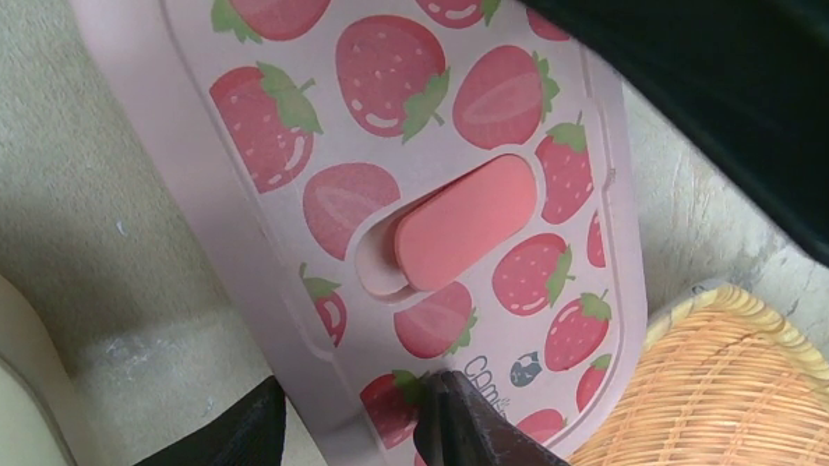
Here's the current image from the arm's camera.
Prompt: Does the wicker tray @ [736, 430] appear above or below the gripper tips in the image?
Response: The wicker tray @ [736, 430] appears below the gripper tips in the image.

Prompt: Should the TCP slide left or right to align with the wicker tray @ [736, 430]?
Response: For the wicker tray @ [736, 430], it's right.

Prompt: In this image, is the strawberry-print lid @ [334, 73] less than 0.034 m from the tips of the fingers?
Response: no

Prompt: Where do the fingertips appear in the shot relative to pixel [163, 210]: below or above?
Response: In the shot, the fingertips are below pixel [163, 210].

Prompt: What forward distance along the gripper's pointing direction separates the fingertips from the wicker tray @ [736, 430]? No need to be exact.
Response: 0.06 m along the approach axis.

